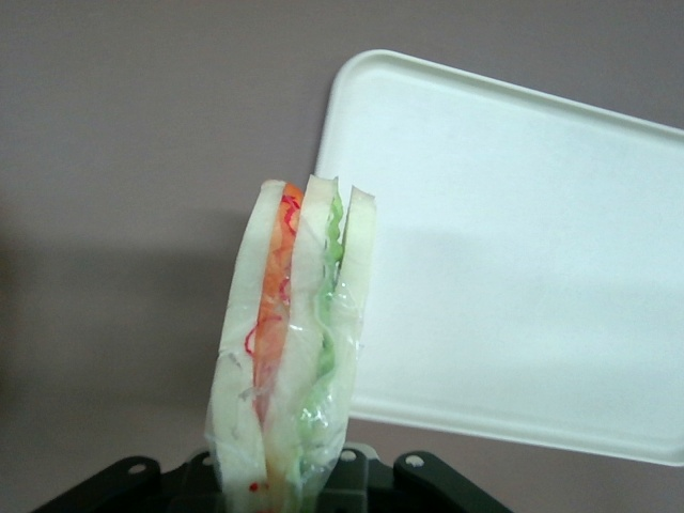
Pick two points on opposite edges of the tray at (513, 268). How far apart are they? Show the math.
Physical size ≈ 27.6 cm
Edge pixels: (481, 437), (534, 91)
Size in the image = √((534 - 481)² + (437 - 91)²) = 350 px
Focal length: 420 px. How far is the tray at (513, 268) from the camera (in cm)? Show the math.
Depth = focal length · physical size / size in the image = 420 · 27.6 / 350 = 33.1 cm
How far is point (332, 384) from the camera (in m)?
0.107
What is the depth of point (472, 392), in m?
0.334
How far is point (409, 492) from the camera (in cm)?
9.9
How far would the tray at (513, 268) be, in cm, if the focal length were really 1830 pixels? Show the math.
Depth = focal length · physical size / size in the image = 1830 · 27.6 / 350 = 144.3 cm
